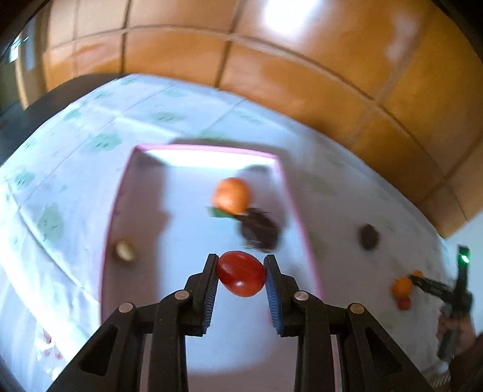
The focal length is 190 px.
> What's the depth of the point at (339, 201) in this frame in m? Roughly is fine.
0.29
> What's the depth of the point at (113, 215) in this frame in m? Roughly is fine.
0.14
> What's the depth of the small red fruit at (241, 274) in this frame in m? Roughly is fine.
0.10
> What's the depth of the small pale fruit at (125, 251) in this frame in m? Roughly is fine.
0.13
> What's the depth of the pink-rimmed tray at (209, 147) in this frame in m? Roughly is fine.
0.23
